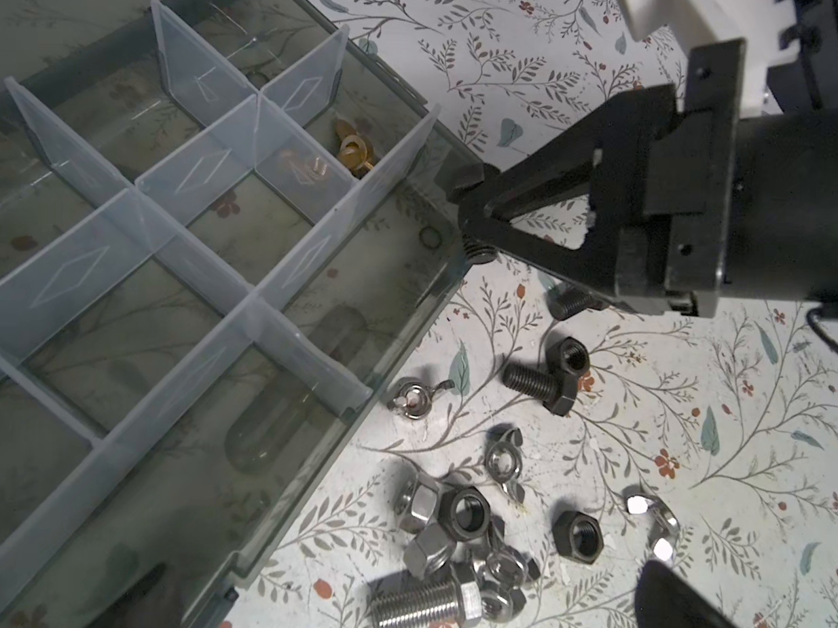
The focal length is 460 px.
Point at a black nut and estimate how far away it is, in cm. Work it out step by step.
Location: (577, 532)
Edge pixels: (553, 527), (603, 545)
Apparent size = sqrt((603 - 553)**2 + (545 - 527)**2) = 53 px
Actual size ~ 2.9 cm
Distance from the camera = focal length * actual size / apparent size = 460 * 2.9 / 53 = 25.2 cm
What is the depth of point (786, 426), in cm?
34.6
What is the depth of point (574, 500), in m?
0.268
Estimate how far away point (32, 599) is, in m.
0.176
